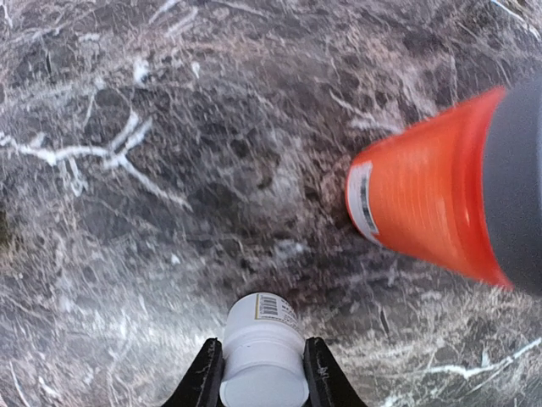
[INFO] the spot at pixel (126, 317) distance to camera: 5 in
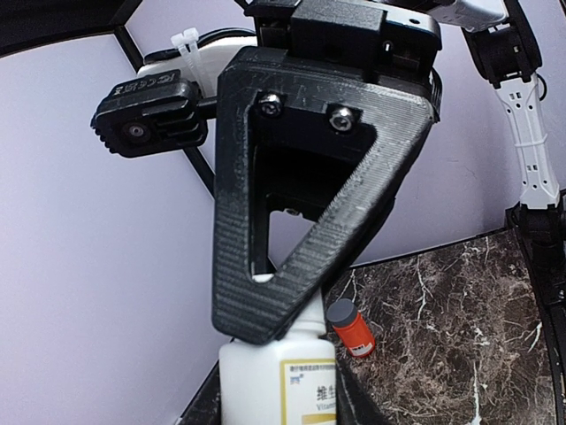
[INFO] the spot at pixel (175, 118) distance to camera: 5 in
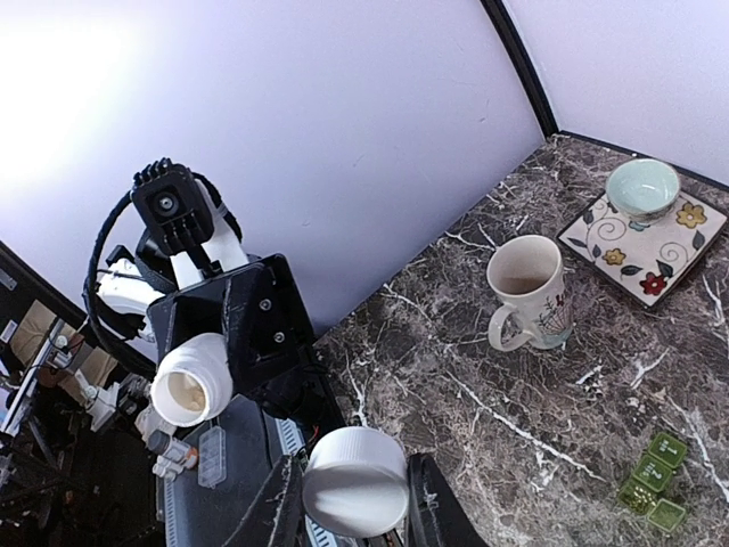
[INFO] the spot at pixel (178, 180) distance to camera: 8 in
